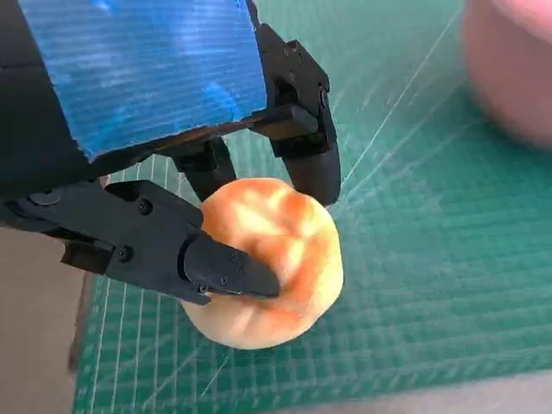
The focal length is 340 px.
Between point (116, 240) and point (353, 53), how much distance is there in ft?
1.03

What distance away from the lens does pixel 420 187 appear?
236mm

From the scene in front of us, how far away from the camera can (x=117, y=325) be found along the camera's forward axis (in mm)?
181

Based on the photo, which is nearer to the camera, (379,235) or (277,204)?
(277,204)

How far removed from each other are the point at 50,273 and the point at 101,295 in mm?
36

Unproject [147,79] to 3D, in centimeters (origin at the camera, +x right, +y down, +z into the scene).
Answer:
(-2.3, -2.3, 6.0)

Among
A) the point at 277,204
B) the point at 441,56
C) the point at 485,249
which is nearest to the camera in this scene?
the point at 277,204

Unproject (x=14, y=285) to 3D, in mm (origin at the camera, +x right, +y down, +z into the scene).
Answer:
(-150, 44, 192)

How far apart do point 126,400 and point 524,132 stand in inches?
10.99

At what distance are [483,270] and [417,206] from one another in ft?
0.18

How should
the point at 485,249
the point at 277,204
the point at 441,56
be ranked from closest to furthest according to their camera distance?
the point at 277,204, the point at 485,249, the point at 441,56

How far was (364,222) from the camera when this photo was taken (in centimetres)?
22.0

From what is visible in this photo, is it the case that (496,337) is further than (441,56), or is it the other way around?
(441,56)

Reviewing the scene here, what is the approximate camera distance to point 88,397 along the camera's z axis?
0.16 m

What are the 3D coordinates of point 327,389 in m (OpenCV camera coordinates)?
(0.026, 0.089, 0.166)

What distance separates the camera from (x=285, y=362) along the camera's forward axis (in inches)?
6.78

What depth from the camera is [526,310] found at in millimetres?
189

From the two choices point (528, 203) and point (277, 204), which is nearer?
point (277, 204)

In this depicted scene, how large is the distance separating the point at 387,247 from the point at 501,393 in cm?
9.1

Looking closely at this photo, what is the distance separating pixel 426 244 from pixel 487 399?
0.09m

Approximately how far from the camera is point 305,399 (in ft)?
0.54

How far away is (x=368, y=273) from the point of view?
200mm

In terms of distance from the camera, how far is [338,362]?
0.566 ft
